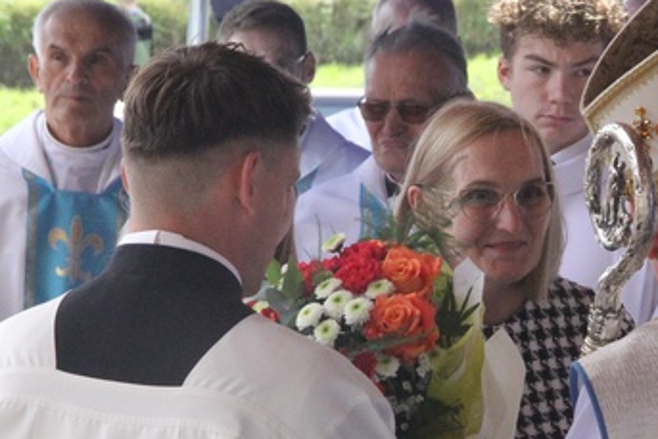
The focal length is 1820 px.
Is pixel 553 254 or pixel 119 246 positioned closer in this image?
pixel 119 246

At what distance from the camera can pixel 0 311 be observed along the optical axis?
5.61 meters

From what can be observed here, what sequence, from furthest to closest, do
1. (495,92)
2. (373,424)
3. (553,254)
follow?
1. (495,92)
2. (553,254)
3. (373,424)

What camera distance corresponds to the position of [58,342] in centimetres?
267

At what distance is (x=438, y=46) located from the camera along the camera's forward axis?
5.02 metres

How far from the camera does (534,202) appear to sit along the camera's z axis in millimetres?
3864

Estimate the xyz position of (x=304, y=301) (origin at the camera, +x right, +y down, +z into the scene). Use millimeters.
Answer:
(-39, 131, 2886)

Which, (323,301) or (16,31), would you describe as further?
(16,31)

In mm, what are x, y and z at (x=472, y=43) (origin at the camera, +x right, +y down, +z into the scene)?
(1315, -1612, 16667)

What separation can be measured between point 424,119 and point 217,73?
2.46m

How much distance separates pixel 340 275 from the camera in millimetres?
2853

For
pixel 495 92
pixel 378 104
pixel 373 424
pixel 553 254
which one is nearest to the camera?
pixel 373 424

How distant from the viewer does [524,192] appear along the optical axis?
3.86 metres

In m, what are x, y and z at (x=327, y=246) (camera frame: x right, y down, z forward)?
(0.00, 0.04, 2.97)

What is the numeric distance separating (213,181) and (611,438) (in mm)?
696

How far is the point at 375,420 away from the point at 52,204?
125 inches

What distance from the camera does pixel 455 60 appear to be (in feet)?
16.7

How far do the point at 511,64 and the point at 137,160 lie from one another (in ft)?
9.25

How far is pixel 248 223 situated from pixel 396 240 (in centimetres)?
44

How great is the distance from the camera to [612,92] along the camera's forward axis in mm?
2980

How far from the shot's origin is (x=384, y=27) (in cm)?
643

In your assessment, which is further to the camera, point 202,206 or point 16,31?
point 16,31

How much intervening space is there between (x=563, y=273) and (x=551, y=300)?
0.84 metres
